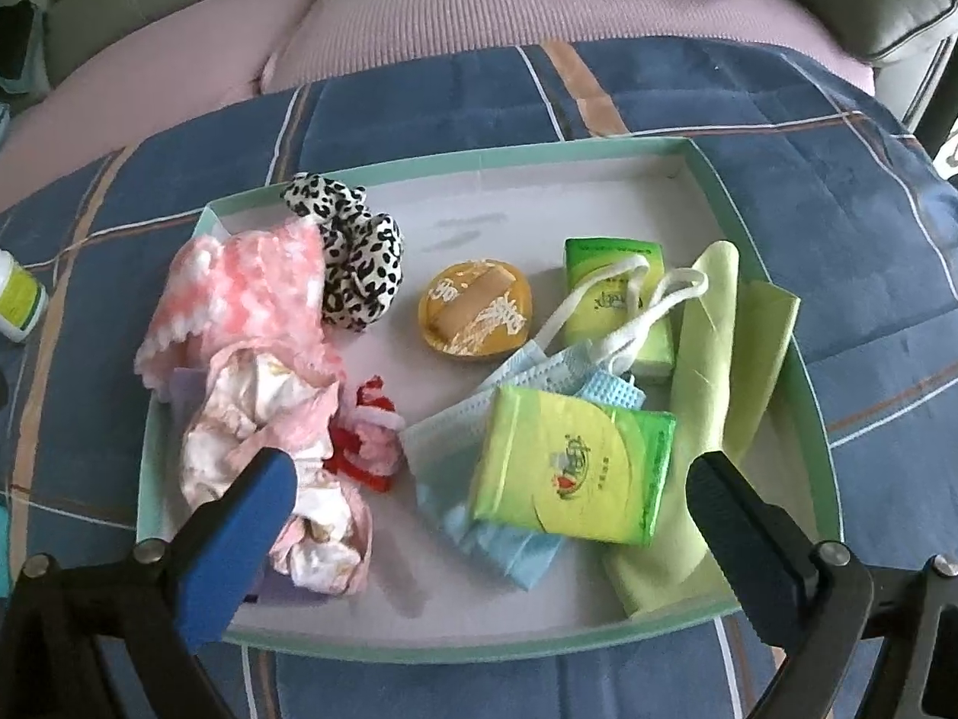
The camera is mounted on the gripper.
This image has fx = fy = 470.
### Now determine: the leopard-print scrunchie or the yellow-green cloth at (722, 355), which is farther from the camera?
The leopard-print scrunchie

### What's nearer the camera in this picture, the pink zigzag knit cloth at (235, 296) or the round orange case?
The pink zigzag knit cloth

### 2.1 centimetres: is the round orange case wider than that?
Yes

### Depth comparison between the shallow green-rimmed tray and the pale pink garment: which is farther?
The shallow green-rimmed tray

